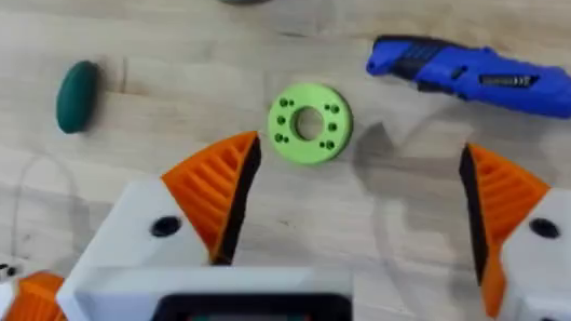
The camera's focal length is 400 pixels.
How long is the dark green vegetable at 76,101 from one end to the other? [mm]
=> 87mm
dist the blue screwdriver at 450,68 to the dark green vegetable at 76,101? [mm]
=> 437mm
Guess how far the blue screwdriver is from the lens. [mm]
=> 372mm
camera to the dark green vegetable at 76,101 distance pls
[mm]
=> 476mm
